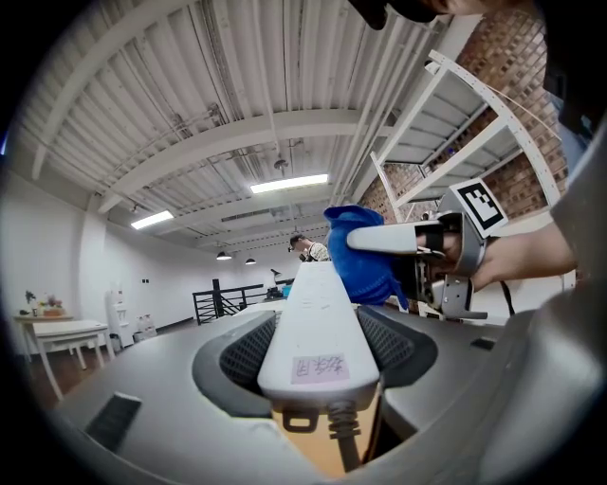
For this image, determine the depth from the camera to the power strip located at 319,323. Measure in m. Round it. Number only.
0.08
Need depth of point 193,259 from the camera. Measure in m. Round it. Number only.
3.84
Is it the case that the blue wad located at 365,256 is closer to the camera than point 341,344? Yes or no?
no
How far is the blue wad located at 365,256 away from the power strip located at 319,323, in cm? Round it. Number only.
9
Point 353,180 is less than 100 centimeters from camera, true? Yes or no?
no
